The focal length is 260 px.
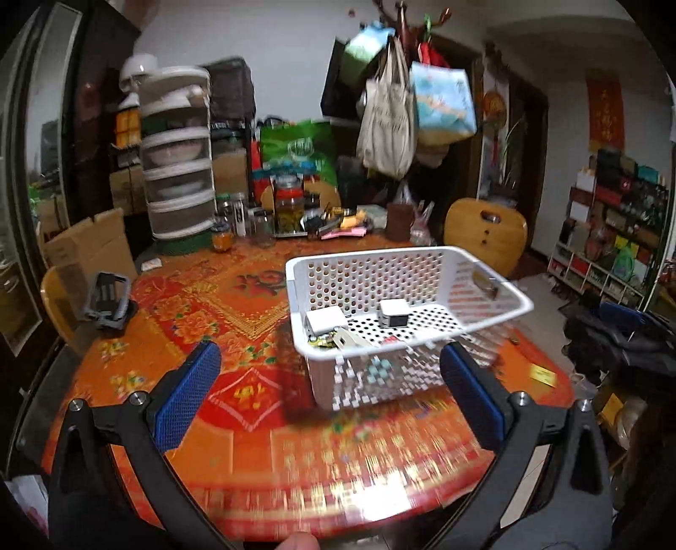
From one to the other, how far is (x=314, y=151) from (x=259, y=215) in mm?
672

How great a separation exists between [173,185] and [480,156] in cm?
235.1

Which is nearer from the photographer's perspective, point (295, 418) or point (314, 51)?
point (295, 418)

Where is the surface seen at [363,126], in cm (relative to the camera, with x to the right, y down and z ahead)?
(13.7, -57.6, 96.4)

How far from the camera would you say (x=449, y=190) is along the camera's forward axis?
47.26 inches

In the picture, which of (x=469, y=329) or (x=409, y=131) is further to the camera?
(x=409, y=131)

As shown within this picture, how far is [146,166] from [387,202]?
1.008 metres

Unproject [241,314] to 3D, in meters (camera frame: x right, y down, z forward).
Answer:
(-0.172, 0.094, 0.481)

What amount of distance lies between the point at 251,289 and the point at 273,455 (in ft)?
1.262

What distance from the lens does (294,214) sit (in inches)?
32.46

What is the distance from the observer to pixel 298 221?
0.834 m

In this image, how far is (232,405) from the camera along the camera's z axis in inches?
11.57

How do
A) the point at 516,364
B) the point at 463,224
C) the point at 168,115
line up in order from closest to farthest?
the point at 516,364 → the point at 168,115 → the point at 463,224

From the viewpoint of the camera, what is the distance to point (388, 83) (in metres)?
0.860

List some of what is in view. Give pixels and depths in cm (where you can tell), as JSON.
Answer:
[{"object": "black holder", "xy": [106, 303]}, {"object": "white perforated plastic basket", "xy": [478, 271], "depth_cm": 38.2}, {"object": "tiered food cover", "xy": [178, 157], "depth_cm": 63.5}]

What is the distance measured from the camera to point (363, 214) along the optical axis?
3.001 ft

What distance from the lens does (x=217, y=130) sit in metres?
1.009

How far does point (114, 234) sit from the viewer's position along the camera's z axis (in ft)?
1.567
